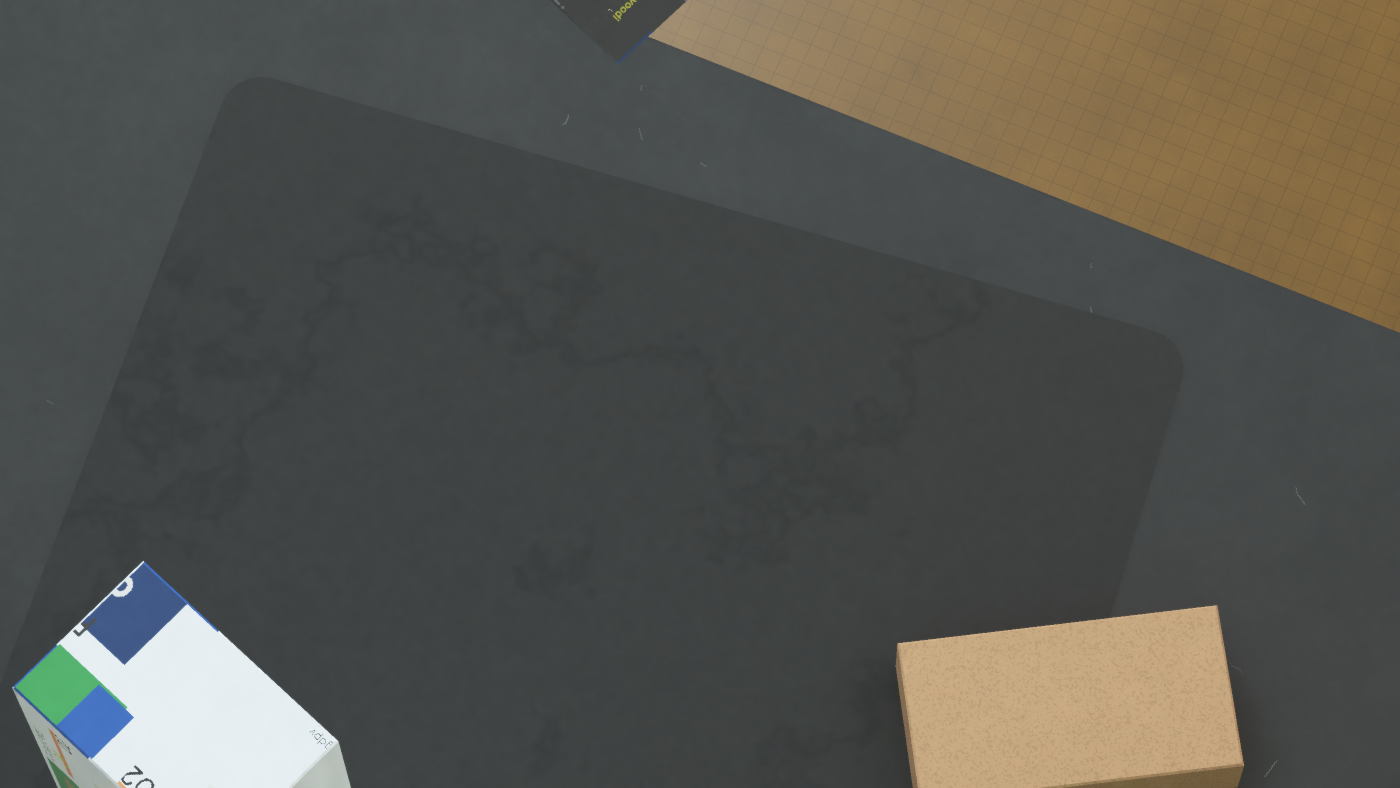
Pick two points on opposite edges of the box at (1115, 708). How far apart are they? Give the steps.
True span ≈ 11.9 cm
Edges: (905, 734), (1231, 695)
Span in the image = √((1231 − 905)² + (734 − 695)²) = 328 px
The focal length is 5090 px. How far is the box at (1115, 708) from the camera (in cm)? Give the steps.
Distance = focal length × true span ÷ span in the image = 5090 × 11.9 ÷ 328 = 184.7 cm
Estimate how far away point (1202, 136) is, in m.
2.675
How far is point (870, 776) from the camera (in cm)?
185.8
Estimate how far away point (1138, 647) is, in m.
1.844
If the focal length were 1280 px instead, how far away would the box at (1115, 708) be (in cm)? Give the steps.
Distance = focal length × true span ÷ span in the image = 1280 × 11.9 ÷ 328 = 46.4 cm
